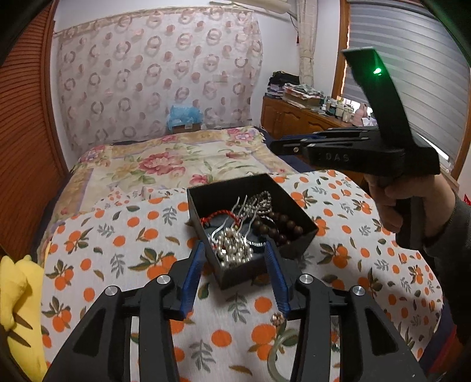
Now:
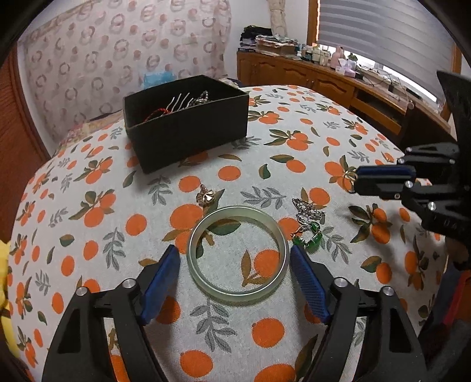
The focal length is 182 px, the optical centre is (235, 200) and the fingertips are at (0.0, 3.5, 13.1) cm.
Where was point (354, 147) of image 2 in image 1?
[379, 255]
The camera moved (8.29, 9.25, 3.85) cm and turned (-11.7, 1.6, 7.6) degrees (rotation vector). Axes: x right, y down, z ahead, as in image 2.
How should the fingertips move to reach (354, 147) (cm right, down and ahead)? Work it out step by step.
Same point in image 1: (379, 255)
Lens distortion: too large to triangulate
Estimated depth ≈ 21.7 cm
Right of the camera ≈ 17.7 cm
Down from the camera ≈ -7.8 cm
From the fingertips = (right, down, depth) - fingertips = (17.7, -7.8, 21.7) - (0.0, 3.5, 13.1) = (17.7, -11.3, 8.6) cm
Between the fingers? no
